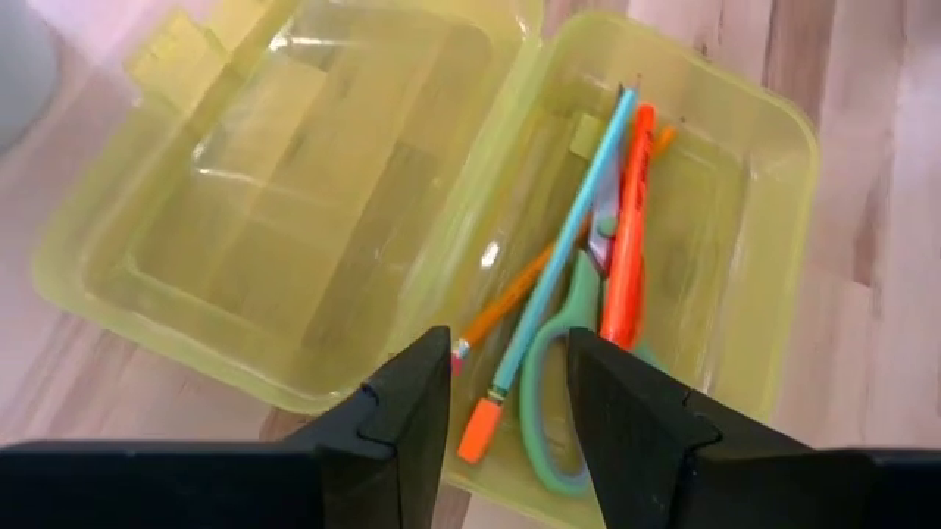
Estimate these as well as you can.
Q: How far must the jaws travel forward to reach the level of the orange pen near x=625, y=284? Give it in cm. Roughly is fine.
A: 9cm
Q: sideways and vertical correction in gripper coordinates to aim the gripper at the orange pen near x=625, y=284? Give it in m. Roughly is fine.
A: 0.05m right / 0.02m down
